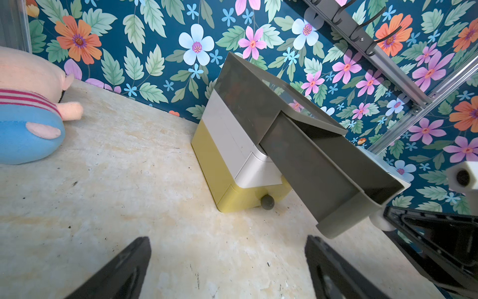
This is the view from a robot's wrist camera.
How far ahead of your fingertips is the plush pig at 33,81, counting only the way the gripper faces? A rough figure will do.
About 18 centimetres.
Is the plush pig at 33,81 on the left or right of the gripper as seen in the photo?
Left.
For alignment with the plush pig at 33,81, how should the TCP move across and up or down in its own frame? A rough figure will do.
Left 27 centimetres, up 6 centimetres.
